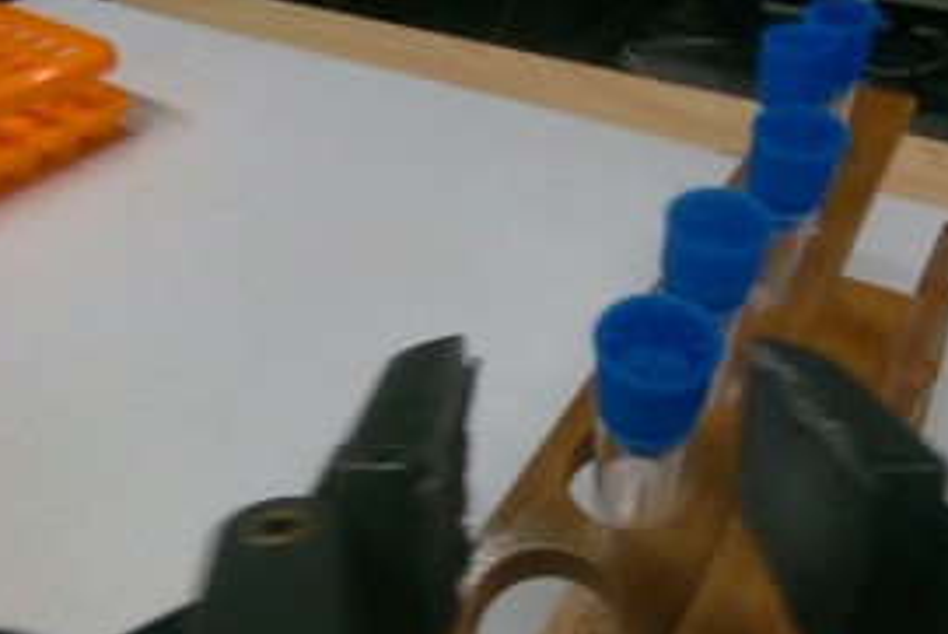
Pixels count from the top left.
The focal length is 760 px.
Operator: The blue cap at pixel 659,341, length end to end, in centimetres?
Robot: 1.8
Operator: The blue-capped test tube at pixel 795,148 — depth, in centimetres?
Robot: 14.0
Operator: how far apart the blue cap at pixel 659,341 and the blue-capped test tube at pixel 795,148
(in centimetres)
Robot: 7.4
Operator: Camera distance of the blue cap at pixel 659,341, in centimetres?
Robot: 8.6
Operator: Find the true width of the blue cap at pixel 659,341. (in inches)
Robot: 0.5
